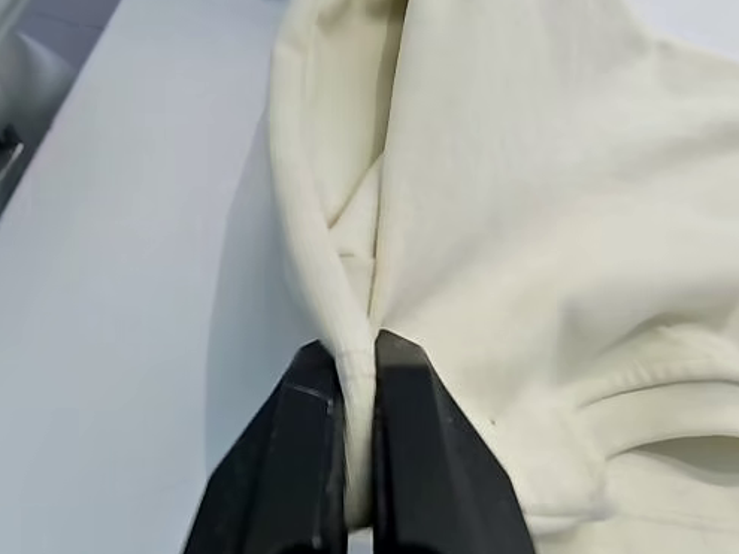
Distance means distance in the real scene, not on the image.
The estimated distance from point <106, 135> to point <227, 178> is 4.0 cm.
Out of point <94, 409> and point <106, 135>, closest to the camera is point <94, 409>.
In this photo, of point <306, 248> and point <647, 160>, the one closer to the camera is point <306, 248>.
The camera is separated from point <479, 302> by 10.9 cm.
Point <227, 178> sits 14.2 cm from the camera.
In camera coordinates, point <444, 66> has a depth of 12.7 cm.
